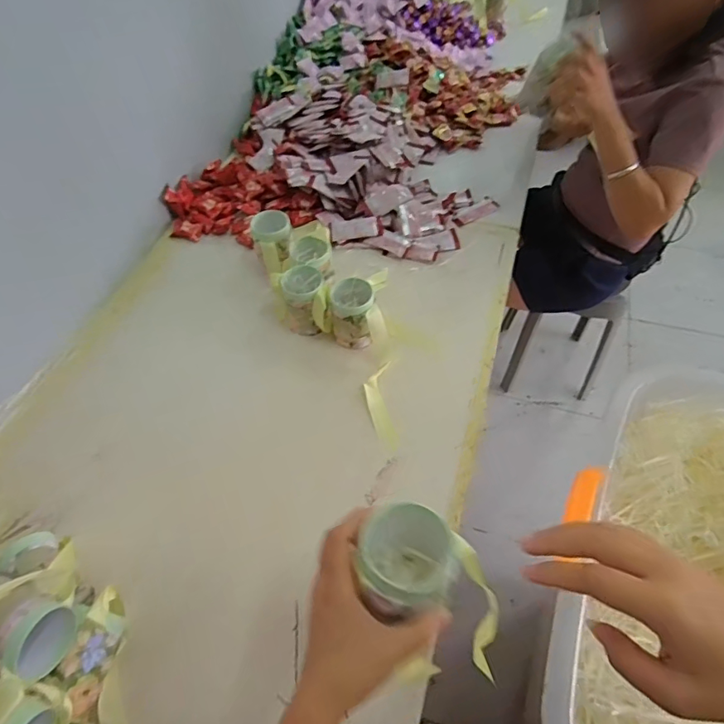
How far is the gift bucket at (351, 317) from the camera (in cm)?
78.2
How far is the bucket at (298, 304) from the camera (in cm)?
80.1
